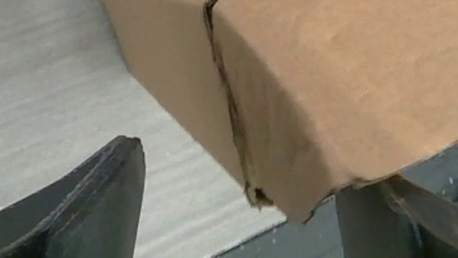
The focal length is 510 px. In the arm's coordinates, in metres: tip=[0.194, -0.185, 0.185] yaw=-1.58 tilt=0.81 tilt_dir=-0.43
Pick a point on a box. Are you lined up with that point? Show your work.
Box: at (328, 47)
Spot straight below the gripper: (238, 148)
Error right in the picture ≈ 0.013 m
Error up in the picture ≈ 0.031 m
Picture right, in the arm's axes = (cos(yaw), sin(yaw)) = (cos(-1.58), sin(-1.58)) = (-0.009, -1.000)
Picture up, in the arm's axes = (-sin(yaw), cos(yaw)) = (1.000, -0.009)
Move = error right * picture right + error up * picture up = 0.013 * (-0.009, -1.000) + 0.031 * (1.000, -0.009) = (0.031, -0.013) m
Target = tip + move = (0.194, -0.185) + (0.031, -0.013) = (0.225, -0.198) m
Length of the move = sqrt(0.031^2 + (-0.013)^2) = 0.034 m
Lined up (within 0.02 m)? 0.034 >= 0.02, so no
